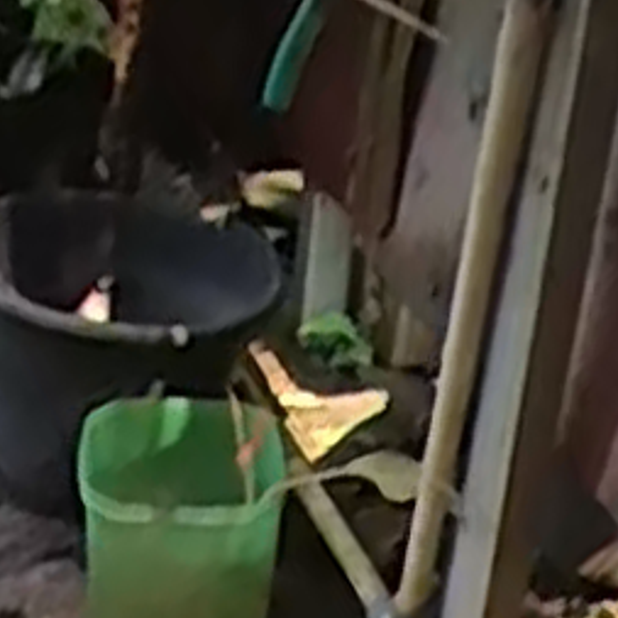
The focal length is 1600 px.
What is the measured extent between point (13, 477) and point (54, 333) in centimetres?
15.1

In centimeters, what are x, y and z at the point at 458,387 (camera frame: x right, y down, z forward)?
(9.3, 4.9, 99.3)

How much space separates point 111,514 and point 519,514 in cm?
31.1

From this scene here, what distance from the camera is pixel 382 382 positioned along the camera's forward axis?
4.806 ft

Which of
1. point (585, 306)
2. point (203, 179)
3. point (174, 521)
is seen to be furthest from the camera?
point (203, 179)

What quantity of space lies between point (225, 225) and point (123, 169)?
9.73 inches

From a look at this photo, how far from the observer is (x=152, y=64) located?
140.8cm

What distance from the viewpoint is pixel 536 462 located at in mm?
999

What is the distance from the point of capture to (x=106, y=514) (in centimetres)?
116.0

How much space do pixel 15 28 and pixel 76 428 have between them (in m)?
0.372

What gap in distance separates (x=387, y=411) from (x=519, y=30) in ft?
2.081

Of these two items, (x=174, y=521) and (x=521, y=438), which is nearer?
(x=521, y=438)

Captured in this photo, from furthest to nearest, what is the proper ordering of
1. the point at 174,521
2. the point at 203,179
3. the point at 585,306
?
the point at 203,179
the point at 174,521
the point at 585,306

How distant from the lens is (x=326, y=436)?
141.4cm

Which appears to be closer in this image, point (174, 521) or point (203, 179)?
point (174, 521)

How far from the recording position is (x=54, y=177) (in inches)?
52.65

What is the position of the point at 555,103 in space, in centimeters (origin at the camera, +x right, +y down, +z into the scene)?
(13.6, -11.3, 87.7)

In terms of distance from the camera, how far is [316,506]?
1196 mm

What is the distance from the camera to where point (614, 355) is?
3.275 ft

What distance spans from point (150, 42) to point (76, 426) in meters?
0.386

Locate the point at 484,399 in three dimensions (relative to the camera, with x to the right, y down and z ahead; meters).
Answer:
(0.110, 0.057, 0.995)

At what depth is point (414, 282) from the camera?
1.270 m
